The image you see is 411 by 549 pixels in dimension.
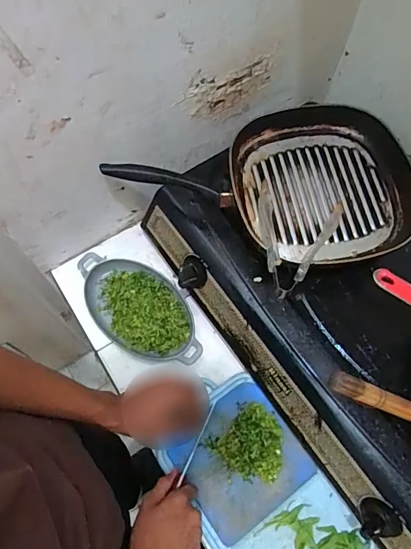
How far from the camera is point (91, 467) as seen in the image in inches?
18.53

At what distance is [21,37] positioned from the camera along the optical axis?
0.389m

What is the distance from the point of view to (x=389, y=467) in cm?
53.4

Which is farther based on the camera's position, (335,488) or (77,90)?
(335,488)

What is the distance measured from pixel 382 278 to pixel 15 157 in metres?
0.462

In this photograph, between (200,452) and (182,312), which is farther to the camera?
(182,312)

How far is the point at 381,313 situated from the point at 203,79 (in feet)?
1.348

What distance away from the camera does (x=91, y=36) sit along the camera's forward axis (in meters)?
0.423

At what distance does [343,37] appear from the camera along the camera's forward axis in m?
0.649

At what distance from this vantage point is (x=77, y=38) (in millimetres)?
419

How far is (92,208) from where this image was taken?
0.654 m

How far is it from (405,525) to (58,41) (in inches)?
26.87

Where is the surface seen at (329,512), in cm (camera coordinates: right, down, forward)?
(18.2, 34.8, 60.8)

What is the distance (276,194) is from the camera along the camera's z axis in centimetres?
63.4

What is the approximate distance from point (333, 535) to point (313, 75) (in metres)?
0.722

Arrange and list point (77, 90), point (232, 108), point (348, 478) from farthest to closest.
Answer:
point (232, 108) > point (348, 478) > point (77, 90)

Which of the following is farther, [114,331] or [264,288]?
[114,331]

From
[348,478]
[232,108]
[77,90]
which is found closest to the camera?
[77,90]

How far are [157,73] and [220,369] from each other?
1.495 feet

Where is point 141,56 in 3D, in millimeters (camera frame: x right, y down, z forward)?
(-74, -251, 478)

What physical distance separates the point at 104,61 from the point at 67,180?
17.9 cm

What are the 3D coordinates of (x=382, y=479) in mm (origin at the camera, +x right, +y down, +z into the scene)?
(228, 264, 535)

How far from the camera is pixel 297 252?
0.595 metres
